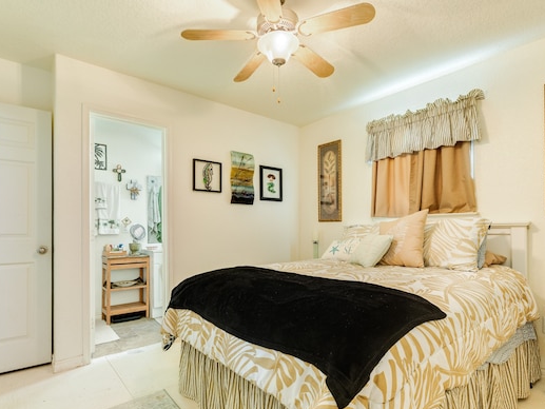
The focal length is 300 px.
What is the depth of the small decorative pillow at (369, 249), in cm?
234.2
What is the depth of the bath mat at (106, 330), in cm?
326.2
